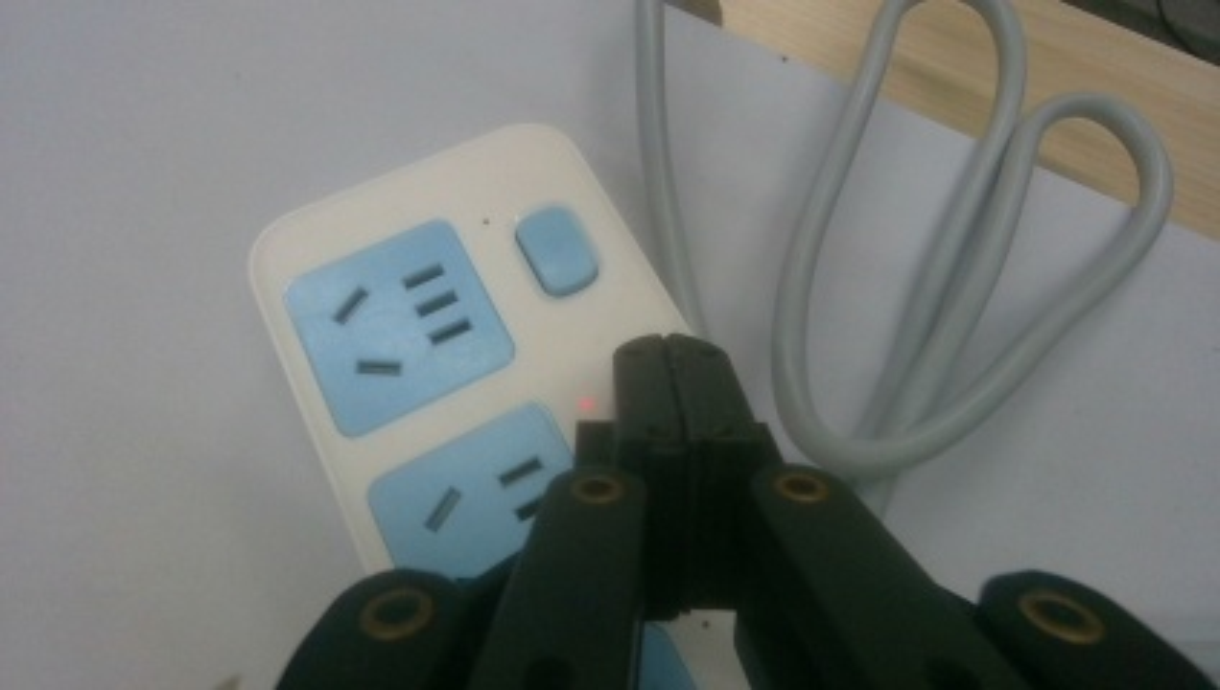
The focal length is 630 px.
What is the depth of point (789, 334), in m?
0.133
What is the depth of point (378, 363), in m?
0.116
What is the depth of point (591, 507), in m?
0.068
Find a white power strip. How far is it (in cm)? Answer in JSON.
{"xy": [433, 357], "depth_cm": 11.6}
